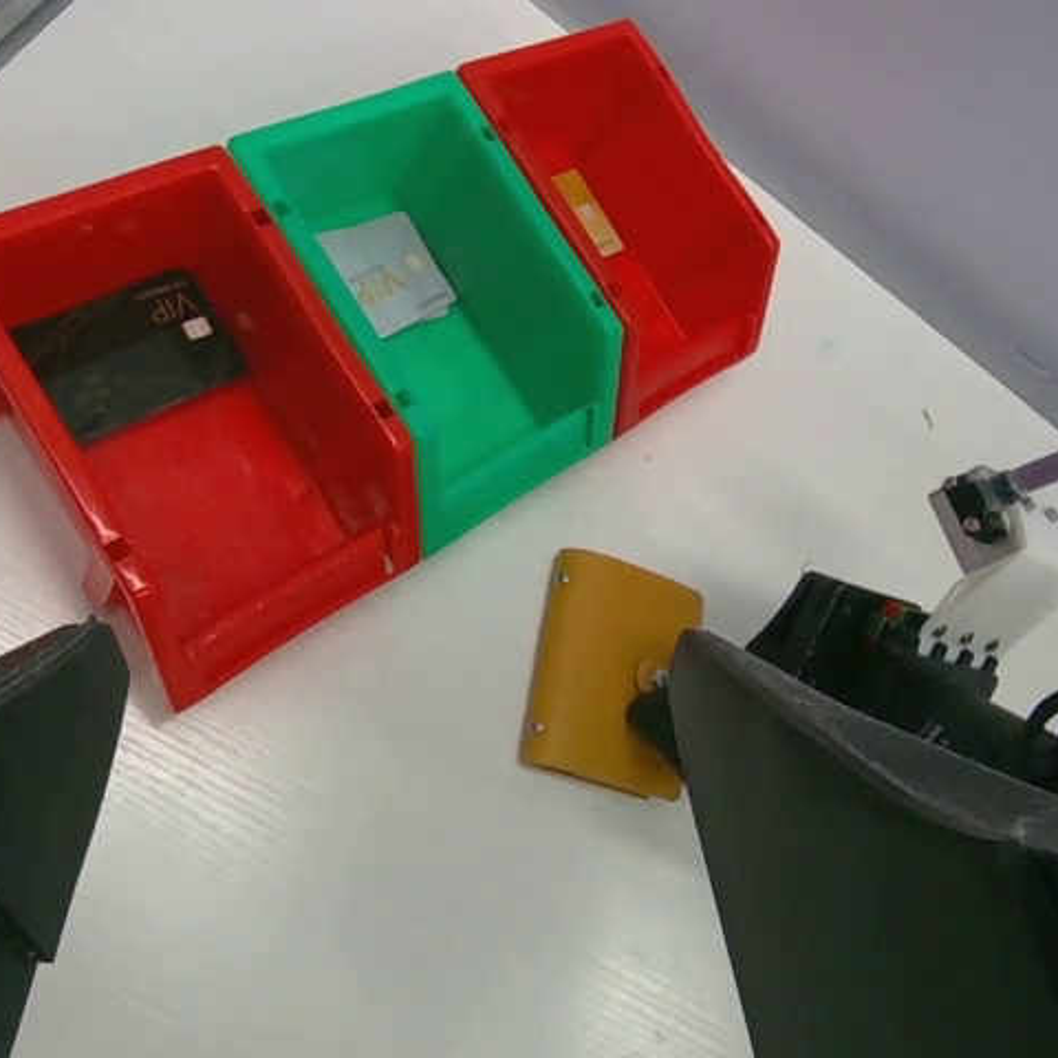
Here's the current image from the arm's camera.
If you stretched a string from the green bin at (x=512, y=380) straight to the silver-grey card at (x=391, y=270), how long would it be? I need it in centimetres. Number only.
8.1

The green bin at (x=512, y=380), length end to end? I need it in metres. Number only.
0.182

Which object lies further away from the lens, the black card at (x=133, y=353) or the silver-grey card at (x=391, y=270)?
silver-grey card

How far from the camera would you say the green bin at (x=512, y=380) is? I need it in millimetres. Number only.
479

